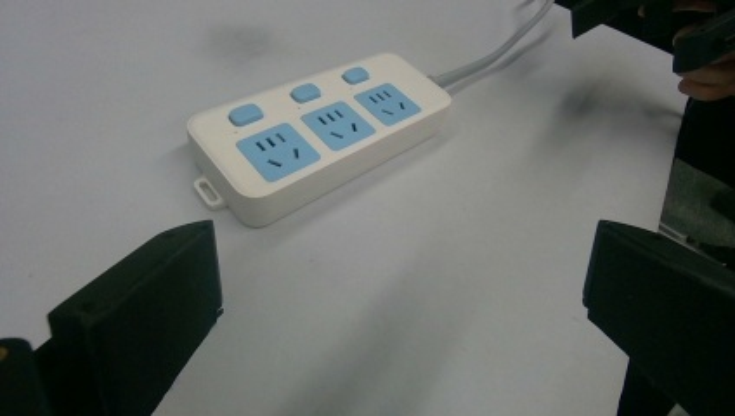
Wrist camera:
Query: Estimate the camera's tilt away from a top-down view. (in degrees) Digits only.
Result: 38
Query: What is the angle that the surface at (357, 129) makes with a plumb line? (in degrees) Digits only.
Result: 88
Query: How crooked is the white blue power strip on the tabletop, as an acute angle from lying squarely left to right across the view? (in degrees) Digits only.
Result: 41
